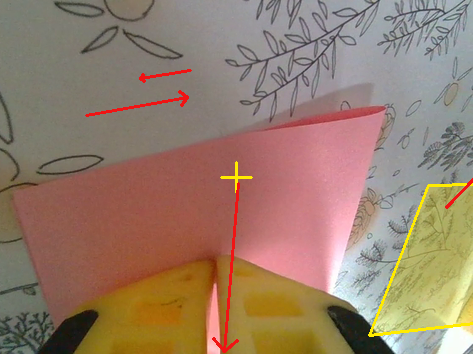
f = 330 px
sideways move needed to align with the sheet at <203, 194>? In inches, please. 0.1 to the left
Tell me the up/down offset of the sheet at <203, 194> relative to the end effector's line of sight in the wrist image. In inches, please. 1.1 up
